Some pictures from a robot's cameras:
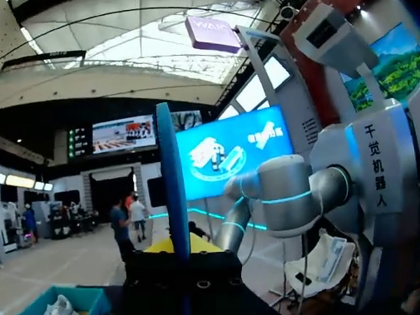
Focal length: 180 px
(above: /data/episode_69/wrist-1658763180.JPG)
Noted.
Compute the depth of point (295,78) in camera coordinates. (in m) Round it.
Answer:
2.4
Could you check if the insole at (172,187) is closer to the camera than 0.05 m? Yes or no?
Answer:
no
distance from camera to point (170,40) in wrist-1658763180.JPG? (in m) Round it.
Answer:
4.4
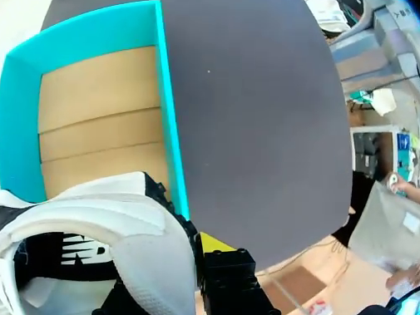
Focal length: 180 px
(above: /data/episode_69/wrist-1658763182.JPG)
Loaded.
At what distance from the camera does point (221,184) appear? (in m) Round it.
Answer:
0.4
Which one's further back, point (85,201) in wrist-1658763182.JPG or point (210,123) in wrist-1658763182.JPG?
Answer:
point (210,123) in wrist-1658763182.JPG
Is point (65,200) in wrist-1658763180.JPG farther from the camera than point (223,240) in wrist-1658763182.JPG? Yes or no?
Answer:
yes
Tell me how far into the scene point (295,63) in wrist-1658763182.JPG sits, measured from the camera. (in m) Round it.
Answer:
0.4
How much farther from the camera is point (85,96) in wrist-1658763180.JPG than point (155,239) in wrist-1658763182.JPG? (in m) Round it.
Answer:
4.4
